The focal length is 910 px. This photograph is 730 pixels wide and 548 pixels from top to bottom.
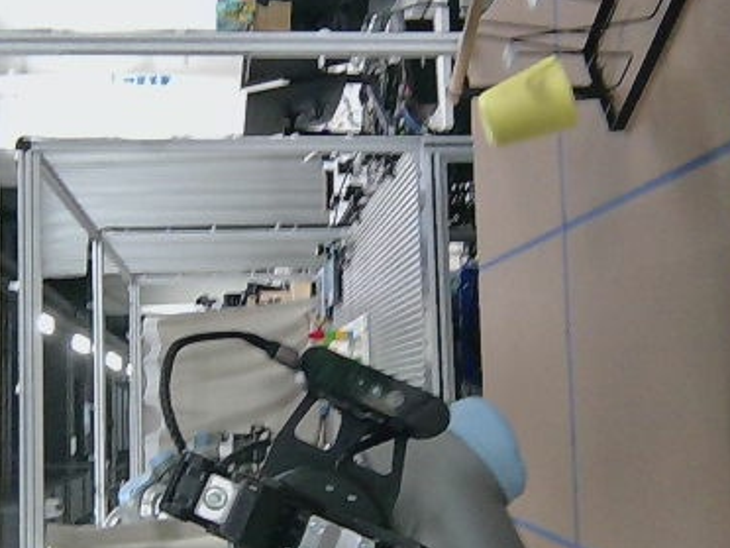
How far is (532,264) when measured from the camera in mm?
1298

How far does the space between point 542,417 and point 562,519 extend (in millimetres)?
142

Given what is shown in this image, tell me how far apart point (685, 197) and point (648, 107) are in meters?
0.124

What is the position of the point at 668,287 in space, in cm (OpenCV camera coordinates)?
(29.6, 1.4, 90.8)

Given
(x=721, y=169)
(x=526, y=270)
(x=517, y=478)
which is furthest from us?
(x=526, y=270)

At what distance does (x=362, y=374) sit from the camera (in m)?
0.472

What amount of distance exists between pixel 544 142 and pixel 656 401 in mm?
442

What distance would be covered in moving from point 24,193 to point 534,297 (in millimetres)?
1269

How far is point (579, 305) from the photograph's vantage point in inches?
44.44

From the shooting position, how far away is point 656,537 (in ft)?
3.064

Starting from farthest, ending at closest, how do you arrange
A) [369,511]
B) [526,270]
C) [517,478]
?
[526,270] → [517,478] → [369,511]

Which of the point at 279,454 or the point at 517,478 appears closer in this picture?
the point at 279,454

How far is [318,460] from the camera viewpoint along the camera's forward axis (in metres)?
0.476

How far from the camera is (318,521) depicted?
16.54 inches

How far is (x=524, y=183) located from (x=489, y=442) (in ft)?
2.572

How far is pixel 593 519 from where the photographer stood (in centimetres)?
109.3

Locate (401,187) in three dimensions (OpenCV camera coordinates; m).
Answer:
(0.094, -0.226, 2.420)

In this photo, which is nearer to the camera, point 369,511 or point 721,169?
point 369,511

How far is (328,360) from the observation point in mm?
472

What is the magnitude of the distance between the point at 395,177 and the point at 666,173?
1.622 m

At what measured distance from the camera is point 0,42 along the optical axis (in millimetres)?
1464

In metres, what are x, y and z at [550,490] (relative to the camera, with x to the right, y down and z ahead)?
(0.252, 0.294, 1.236)
